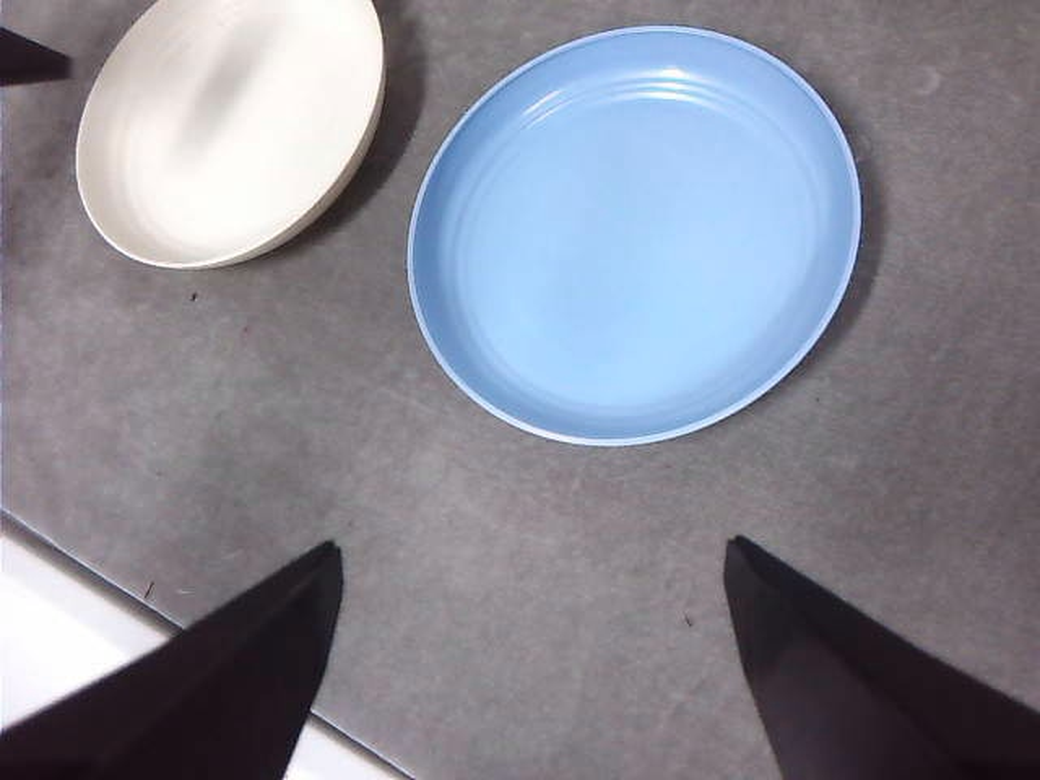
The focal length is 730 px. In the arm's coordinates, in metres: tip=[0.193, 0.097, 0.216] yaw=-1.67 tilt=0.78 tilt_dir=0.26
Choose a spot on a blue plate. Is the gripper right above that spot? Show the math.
Blue plate: at (634, 239)
Spot straight below the gripper: (690, 615)
Error right in the picture ≈ -0.014 m
Error up in the picture ≈ 0.168 m
Picture right, in the arm's axes = (cos(yaw), sin(yaw)) = (cos(-1.67), sin(-1.67)) = (-0.099, -0.995)
Picture up, in the arm's axes = (-sin(yaw), cos(yaw)) = (0.995, -0.099)
Move = error right · picture right + error up · picture up = -0.014 · (-0.099, -0.995) + 0.168 · (0.995, -0.099) = (0.169, -0.003) m
New position = tip + move = (0.193, 0.097) + (0.169, -0.003) = (0.362, 0.094) m
Length of the move = √(0.169² + (-0.003)²) = 0.169 m
Lined up (within 0.02 m)? 0.169 ≥ 0.02, so no
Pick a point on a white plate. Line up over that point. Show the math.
White plate: at (233, 109)
Spot straight below the gripper: (690, 615)
Error right in the picture ≈ -0.246 m
Error up in the picture ≈ 0.287 m
Picture right, in the arm's axes = (cos(yaw), sin(yaw)) = (cos(-1.67), sin(-1.67)) = (-0.099, -0.995)
Picture up, in the arm's axes = (-sin(yaw), cos(yaw)) = (0.995, -0.099)
Move = error right · picture right + error up · picture up = -0.246 · (-0.099, -0.995) + 0.287 · (0.995, -0.099) = (0.310, 0.216) m
New position = tip + move = (0.193, 0.097) + (0.310, 0.216) = (0.503, 0.313) m
Length of the move = √(0.310² + 0.216²) = 0.378 m
Lined up before the move (within 0.02 m)? 0.378 ≥ 0.02, so no
